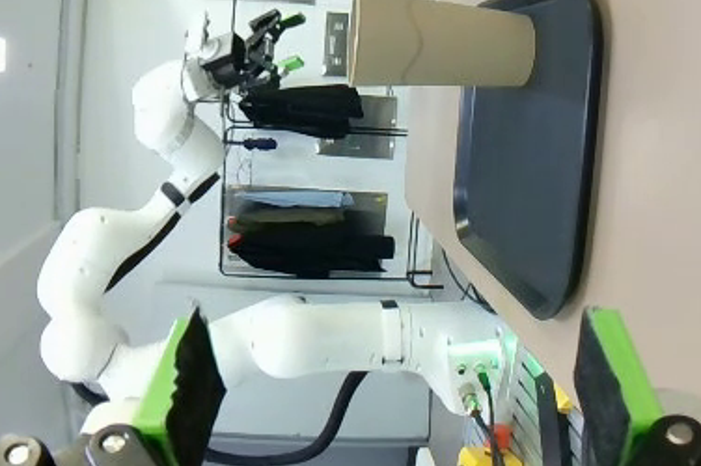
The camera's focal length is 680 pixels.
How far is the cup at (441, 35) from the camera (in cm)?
58.0
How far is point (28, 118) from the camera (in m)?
3.433
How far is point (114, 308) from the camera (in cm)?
425.6
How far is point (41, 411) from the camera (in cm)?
348.8
